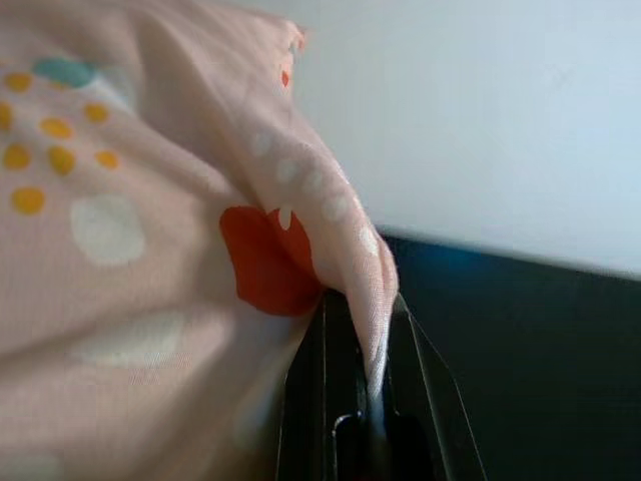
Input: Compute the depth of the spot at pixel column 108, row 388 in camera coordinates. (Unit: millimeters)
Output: 75 millimeters
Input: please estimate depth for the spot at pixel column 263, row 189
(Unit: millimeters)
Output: 108 millimeters
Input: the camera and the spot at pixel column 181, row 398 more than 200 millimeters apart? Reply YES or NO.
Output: NO
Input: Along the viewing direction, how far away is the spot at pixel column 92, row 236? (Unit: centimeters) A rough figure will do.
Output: 9 centimeters
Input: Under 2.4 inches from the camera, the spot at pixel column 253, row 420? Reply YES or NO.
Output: NO
